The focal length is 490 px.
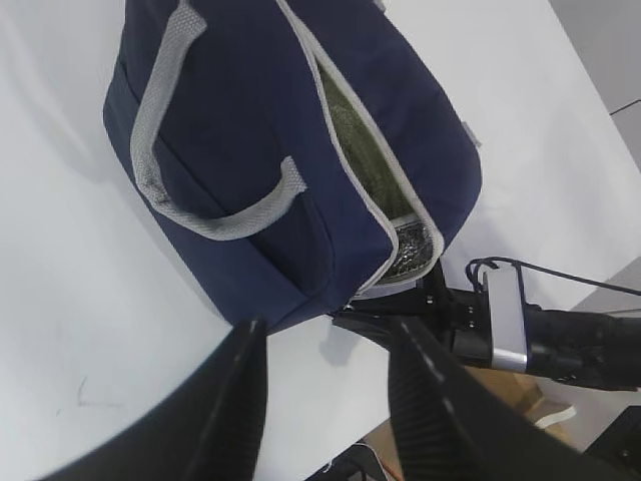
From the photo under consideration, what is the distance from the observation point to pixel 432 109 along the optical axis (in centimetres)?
33.0

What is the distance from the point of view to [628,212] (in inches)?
27.18

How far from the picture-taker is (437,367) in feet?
0.30

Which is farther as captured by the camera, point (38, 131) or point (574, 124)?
point (574, 124)

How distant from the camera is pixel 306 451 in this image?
1.380 ft

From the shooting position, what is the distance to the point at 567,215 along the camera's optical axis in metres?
0.64

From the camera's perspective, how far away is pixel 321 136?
0.902 feet

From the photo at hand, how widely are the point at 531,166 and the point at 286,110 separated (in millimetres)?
470

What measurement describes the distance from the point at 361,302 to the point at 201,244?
12.8 cm

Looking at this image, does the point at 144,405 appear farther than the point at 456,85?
No

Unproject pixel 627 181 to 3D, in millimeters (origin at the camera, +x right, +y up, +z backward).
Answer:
(436, 60, -706)

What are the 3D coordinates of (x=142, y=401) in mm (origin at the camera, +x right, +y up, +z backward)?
(-135, -134, -377)

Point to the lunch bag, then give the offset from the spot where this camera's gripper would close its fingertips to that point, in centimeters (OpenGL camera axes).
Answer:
(251, 119), offset (-3.9, 8.8, -14.7)

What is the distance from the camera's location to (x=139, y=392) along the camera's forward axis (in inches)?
14.84

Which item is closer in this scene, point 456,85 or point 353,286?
point 353,286

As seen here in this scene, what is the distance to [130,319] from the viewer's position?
1.270ft

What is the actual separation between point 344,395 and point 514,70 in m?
0.48

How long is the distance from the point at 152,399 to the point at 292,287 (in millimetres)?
152
